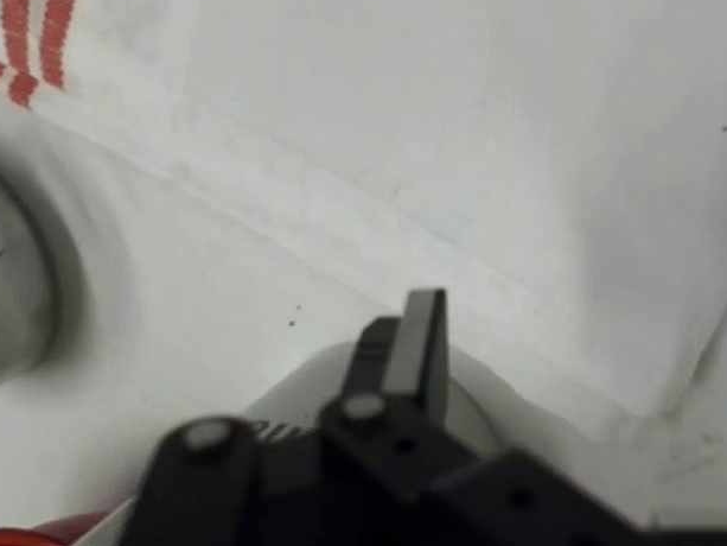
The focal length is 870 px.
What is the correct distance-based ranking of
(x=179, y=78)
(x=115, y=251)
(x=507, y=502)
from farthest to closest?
(x=115, y=251), (x=179, y=78), (x=507, y=502)

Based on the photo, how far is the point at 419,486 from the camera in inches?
4.02

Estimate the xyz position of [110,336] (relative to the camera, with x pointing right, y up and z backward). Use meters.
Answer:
(-0.088, -0.022, -0.334)

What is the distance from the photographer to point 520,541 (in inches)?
3.41

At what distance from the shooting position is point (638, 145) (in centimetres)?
19.9

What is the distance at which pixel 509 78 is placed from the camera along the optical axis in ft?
0.693

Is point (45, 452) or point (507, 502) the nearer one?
point (507, 502)

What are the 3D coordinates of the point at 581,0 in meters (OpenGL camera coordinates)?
(0.050, 0.064, -0.195)

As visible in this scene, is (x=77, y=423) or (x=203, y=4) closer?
(x=203, y=4)

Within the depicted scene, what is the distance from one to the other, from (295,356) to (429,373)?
6.31 inches

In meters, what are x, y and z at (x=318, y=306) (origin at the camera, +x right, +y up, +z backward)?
(-0.013, -0.010, -0.277)

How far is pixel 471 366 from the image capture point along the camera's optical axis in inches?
10.05

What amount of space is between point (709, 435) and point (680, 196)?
6.6 centimetres

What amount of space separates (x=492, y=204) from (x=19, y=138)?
181 millimetres

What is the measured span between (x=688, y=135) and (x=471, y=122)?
0.056 m

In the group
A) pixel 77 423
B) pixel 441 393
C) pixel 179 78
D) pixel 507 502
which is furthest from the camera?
pixel 77 423

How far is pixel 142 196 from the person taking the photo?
0.986ft

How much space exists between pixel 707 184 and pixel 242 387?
0.576ft

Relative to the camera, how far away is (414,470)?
0.350 ft

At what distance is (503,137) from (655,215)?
0.043 metres

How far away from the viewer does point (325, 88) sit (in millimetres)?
242

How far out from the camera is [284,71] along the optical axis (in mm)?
247

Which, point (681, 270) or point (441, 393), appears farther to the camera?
point (681, 270)
